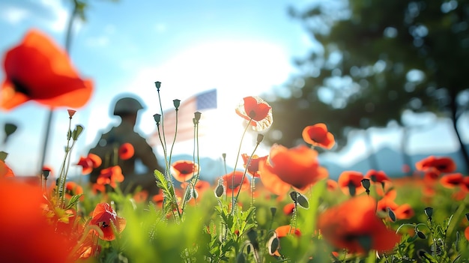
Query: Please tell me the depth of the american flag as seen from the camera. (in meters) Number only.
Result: 5.12
